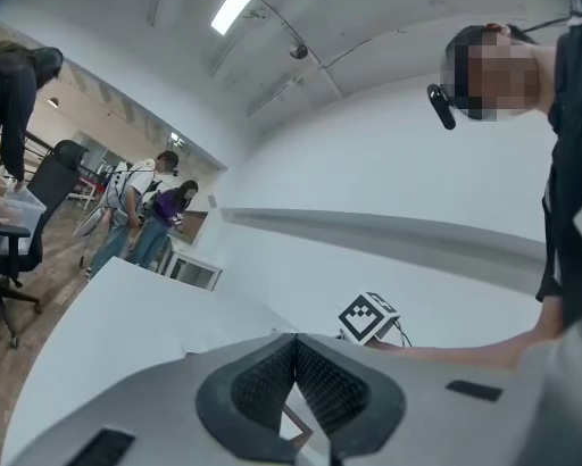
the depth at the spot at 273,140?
Its depth is about 98.1 in.
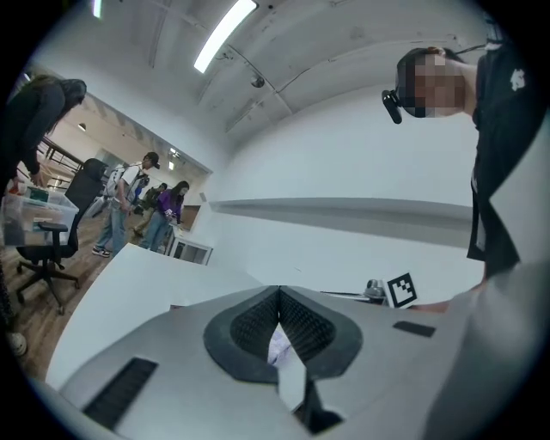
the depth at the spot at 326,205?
Its depth is about 36.0 in.
